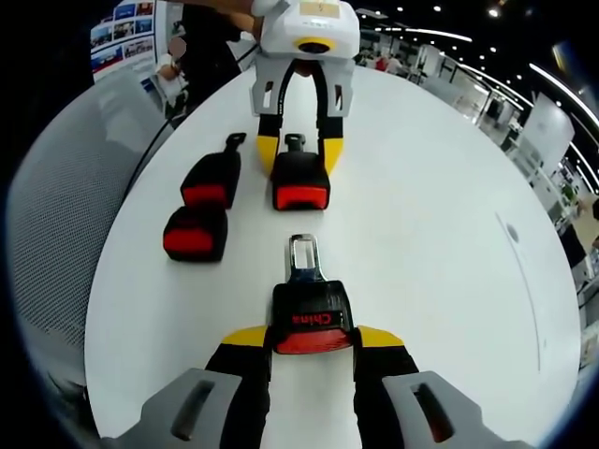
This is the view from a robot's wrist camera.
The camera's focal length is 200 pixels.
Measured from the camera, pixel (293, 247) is 16.0 cm away.
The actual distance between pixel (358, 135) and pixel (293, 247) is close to 24.4 cm.
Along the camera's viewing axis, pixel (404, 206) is 21.0 cm out.
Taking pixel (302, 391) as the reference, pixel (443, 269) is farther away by 6.1 cm.
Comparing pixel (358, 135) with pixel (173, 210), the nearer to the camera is pixel (173, 210).
